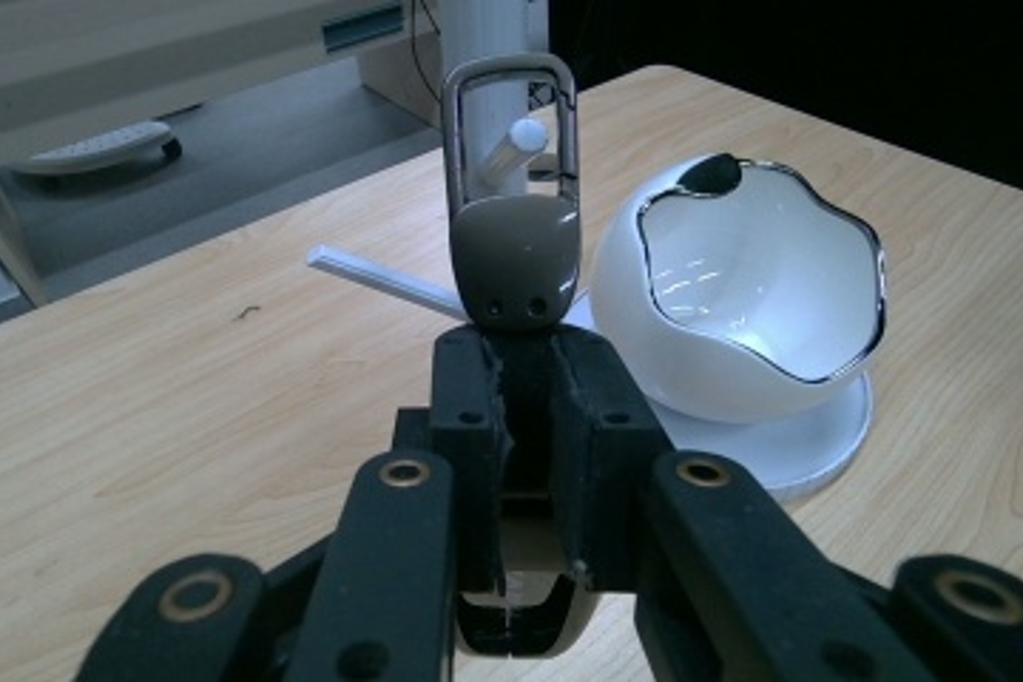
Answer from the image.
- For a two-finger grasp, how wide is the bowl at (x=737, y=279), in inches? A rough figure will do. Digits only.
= 5
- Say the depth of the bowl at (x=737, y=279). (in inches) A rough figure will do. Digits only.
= 13
